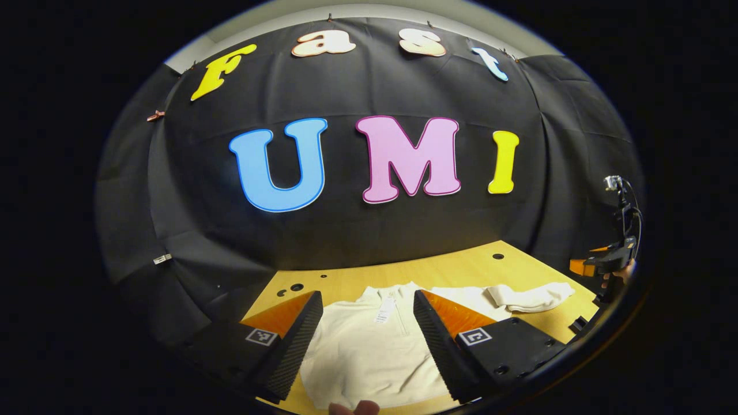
1. Of the two, the spot at pixel <323, 172> and the spot at pixel <505, 241>, which one is farther back?
The spot at pixel <505, 241>.
2. Of the two, the spot at pixel <241, 177> and the spot at pixel <340, 241>, which one is farther back?
The spot at pixel <340, 241>.
3. Of the two, the wooden table at <461, 268> and the spot at pixel <394, 91>, which one is farther back?
The wooden table at <461, 268>.
4. Roughly how far is the wooden table at <461, 268> from the spot at pixel <340, 241> in the actual scene? Use cm.
~48.7 centimetres
5. how far away is the spot at pixel <515, 156> from the camera in this shot
Use cm.
About 59.0 centimetres.
